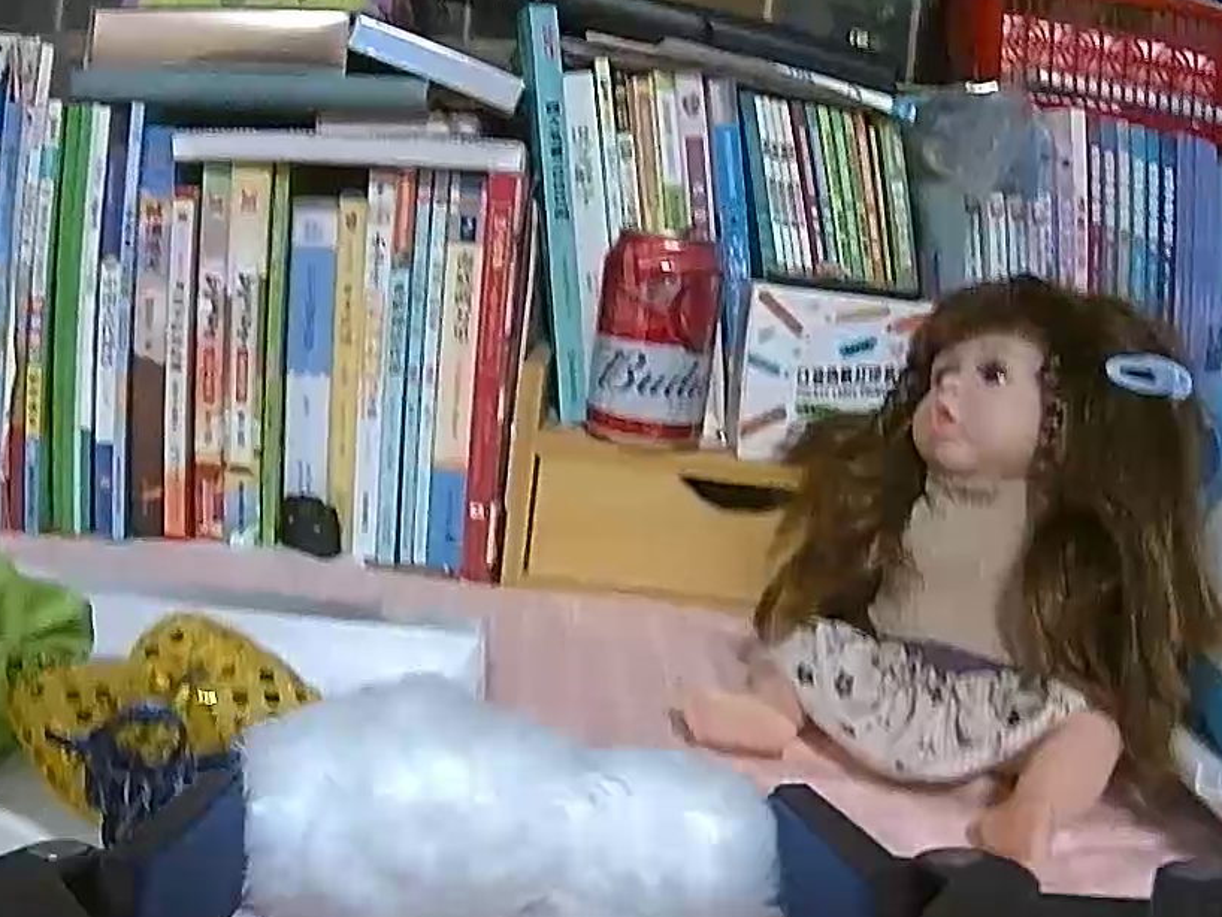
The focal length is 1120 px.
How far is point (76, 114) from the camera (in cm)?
58.1
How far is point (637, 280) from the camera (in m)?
0.570
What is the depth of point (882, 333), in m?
0.581
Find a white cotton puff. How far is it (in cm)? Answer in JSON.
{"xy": [422, 834], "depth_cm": 12.6}
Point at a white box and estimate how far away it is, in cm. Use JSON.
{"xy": [811, 348], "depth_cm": 58.4}
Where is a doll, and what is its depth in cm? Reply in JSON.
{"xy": [985, 598], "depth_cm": 43.5}
